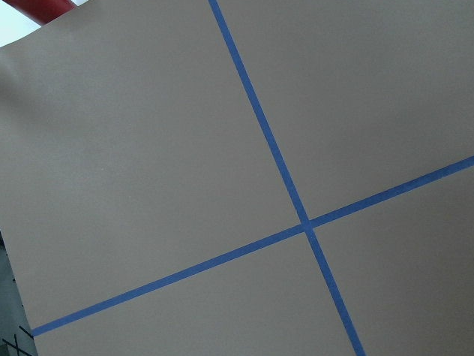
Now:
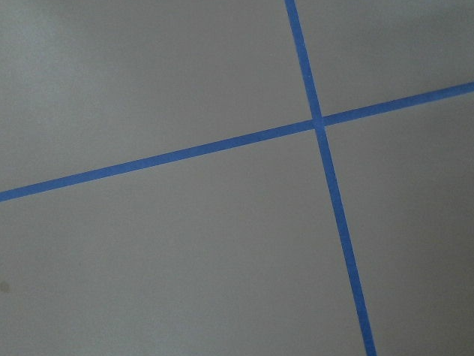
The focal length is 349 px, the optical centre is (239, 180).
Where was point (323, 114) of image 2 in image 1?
[310, 218]
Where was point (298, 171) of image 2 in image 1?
[296, 271]
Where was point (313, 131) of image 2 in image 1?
[303, 234]
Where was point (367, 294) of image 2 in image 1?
out of view
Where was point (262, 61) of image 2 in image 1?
[250, 181]
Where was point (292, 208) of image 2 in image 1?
[297, 304]
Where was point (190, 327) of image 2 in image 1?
out of view
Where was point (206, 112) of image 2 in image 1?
[212, 230]
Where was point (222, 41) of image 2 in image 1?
[215, 170]
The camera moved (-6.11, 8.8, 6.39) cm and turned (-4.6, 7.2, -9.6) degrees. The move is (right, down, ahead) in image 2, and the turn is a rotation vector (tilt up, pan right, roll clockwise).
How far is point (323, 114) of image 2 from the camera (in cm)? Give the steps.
Same point in image 1: (310, 218)
Lens distortion: small
With the camera's turn undone = (310, 218) rotated by (4.6, -7.2, 9.6) degrees = (260, 197)
Parallax in y = 197 - 114 = 83 px
Pixels from centre = 197 - 180 = 17 px
Depth = (focal length * move down - pixels from centre * move ahead) / parallax = (349 * 8.8 - 17 * 6.39) / 83 = (3071.2 - 108.63) / 83 = 2962.57 / 83 = 35.7 cm
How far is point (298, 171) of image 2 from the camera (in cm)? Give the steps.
Same point in image 1: (296, 271)
Lens distortion: small
With the camera's turn undone = (296, 271) rotated by (4.6, -7.2, 9.6) degrees = (238, 245)
Parallax in y = 245 - 171 = 74 px
Pixels from centre = 245 - 180 = 65 px
Depth = (focal length * move down - pixels from centre * move ahead) / parallax = (349 * 8.8 - 65 * 6.39) / 74 = (3071.2 - 415.35) / 74 = 2655.85 / 74 = 35.9 cm
